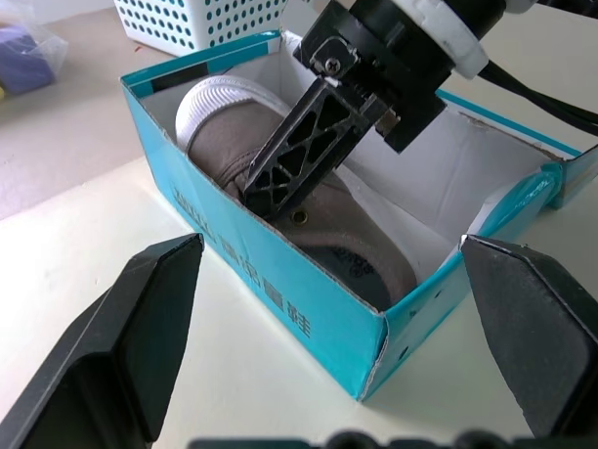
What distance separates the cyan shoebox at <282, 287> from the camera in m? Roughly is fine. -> ~0.16 m
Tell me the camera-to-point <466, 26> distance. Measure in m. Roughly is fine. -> ~0.12 m
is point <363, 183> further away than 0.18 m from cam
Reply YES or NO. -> YES
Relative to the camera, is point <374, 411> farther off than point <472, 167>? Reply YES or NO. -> NO
